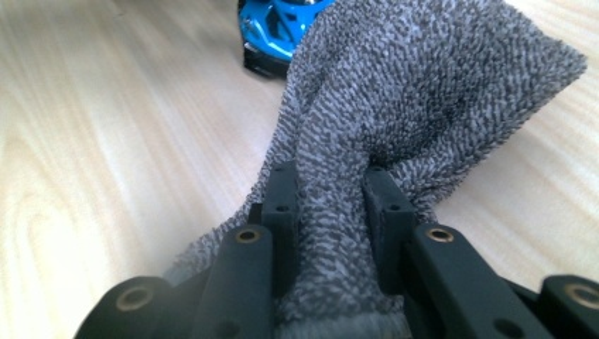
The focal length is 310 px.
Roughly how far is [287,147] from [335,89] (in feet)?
0.093

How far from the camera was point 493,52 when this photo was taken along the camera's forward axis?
0.089 metres

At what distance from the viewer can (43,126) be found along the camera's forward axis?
0.516 ft

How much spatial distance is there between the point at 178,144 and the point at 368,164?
0.303 feet

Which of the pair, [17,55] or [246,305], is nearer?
[246,305]

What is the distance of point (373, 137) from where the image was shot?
9.4 cm

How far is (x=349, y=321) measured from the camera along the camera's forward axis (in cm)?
6.7

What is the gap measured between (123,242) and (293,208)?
3.46 inches

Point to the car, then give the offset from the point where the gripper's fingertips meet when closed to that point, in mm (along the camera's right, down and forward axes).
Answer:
(274, 27), offset (-21, -75, 36)

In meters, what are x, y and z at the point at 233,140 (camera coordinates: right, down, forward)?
(-0.030, -0.013, 0.143)

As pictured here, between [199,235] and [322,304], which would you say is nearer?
[322,304]

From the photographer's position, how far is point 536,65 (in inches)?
3.35

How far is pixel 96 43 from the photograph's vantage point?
0.185 meters

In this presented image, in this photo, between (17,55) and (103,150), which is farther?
(17,55)

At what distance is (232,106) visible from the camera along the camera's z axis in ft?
0.500

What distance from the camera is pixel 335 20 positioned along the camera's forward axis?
99 mm

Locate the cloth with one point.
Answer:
[396,106]

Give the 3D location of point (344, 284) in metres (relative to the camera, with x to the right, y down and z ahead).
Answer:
(0.011, 0.027, 0.072)

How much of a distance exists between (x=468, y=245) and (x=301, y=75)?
71 millimetres
